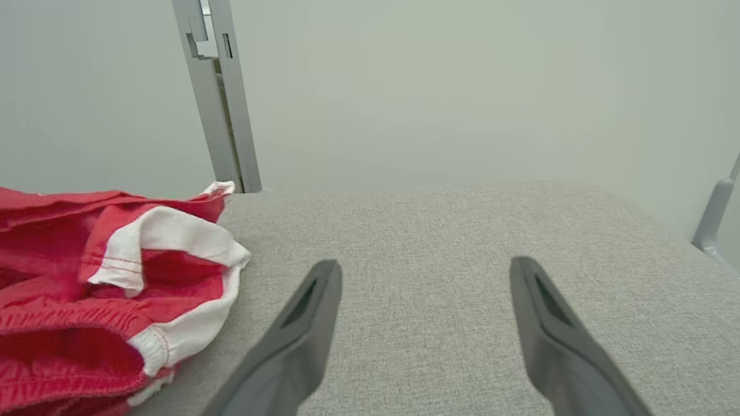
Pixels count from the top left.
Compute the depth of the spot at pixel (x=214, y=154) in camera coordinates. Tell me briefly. Approximately 77.1 centimetres.
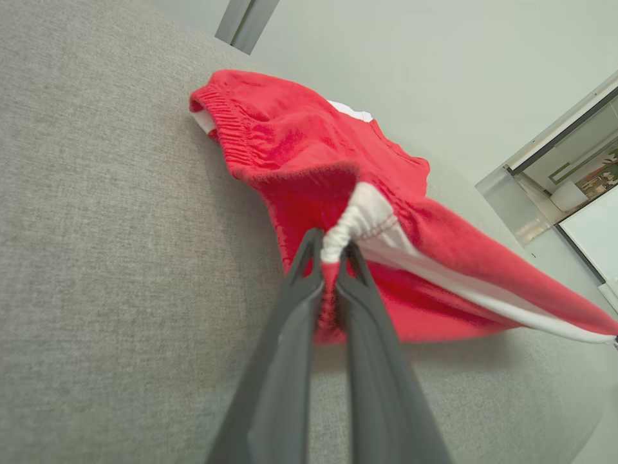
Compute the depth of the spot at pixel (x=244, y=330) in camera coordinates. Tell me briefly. Approximately 14.8 centimetres.
